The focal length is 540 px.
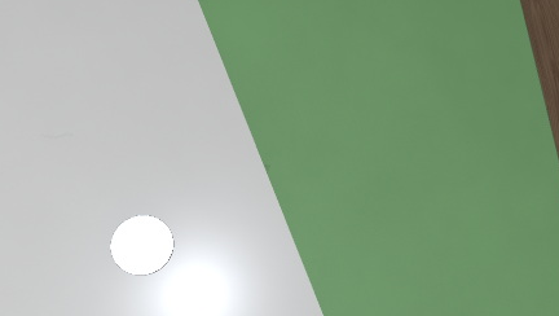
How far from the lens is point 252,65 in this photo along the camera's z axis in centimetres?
21.7

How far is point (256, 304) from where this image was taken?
0.628 ft

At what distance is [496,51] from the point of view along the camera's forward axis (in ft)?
0.766

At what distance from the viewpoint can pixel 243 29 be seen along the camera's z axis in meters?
0.220

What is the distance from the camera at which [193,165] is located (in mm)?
202

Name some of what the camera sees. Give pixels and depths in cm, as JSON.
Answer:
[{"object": "coin", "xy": [141, 245], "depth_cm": 19.0}]

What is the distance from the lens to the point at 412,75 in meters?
0.225

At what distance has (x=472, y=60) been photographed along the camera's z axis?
23.1 cm

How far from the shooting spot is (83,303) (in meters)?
0.185
